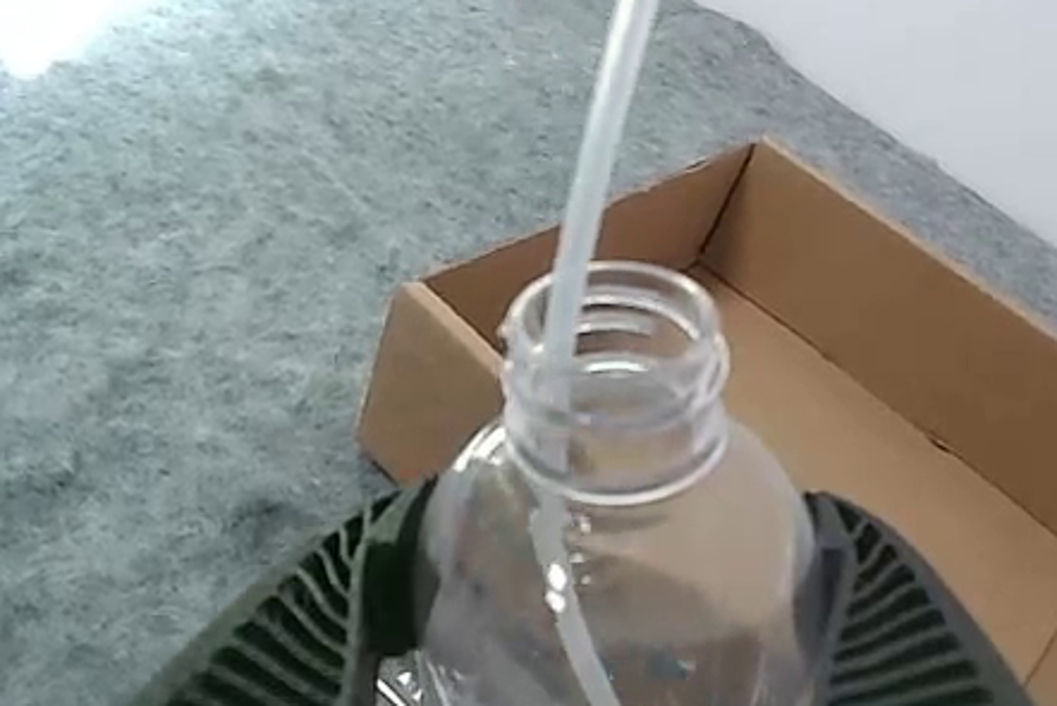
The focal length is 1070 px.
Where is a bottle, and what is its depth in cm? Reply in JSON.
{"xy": [627, 573], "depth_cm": 10.1}
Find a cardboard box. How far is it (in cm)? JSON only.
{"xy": [909, 393], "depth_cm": 30.1}
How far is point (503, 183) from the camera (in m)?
0.334
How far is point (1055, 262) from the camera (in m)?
0.399
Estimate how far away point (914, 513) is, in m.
0.280
